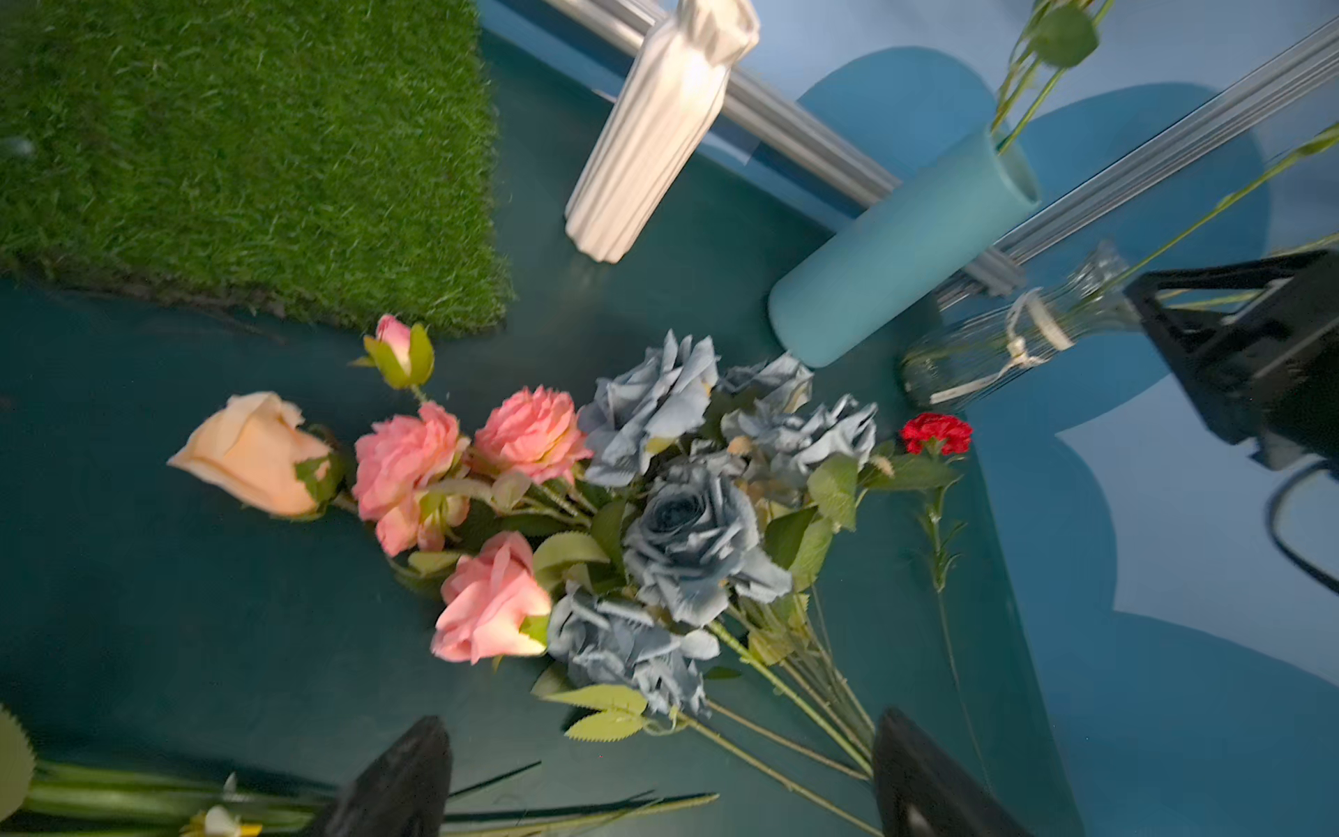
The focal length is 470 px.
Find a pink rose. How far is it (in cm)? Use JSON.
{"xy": [495, 594], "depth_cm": 21.9}
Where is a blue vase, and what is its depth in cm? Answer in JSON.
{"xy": [973, 193], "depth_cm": 32.8}
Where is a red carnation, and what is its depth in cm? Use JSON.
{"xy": [941, 428], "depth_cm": 50.8}
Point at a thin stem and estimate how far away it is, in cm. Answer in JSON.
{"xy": [750, 725], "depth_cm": 33.3}
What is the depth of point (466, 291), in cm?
30.3
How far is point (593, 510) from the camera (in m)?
0.264
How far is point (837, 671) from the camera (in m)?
0.368
